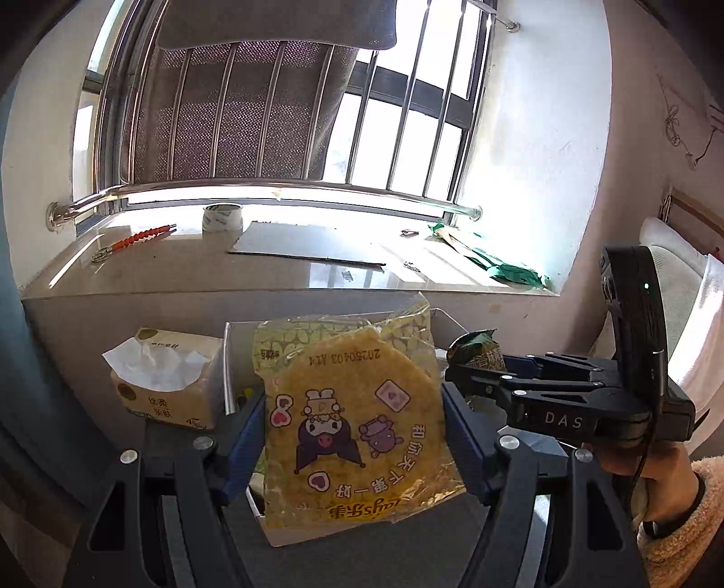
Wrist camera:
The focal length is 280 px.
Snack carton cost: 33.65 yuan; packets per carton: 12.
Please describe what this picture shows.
A gripper holds up a clear and yellow packet with cartoon designs in front of an open box, below a barred window with a sill, while a person's hand holds a second black gripper on the right.
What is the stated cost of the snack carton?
The stated cost of the snack carton is 33.65 yuan.
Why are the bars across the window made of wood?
They are not wooden; they are shiny metal.
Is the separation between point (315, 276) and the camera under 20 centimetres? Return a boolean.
False
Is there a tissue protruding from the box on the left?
Yes, a white tissue.
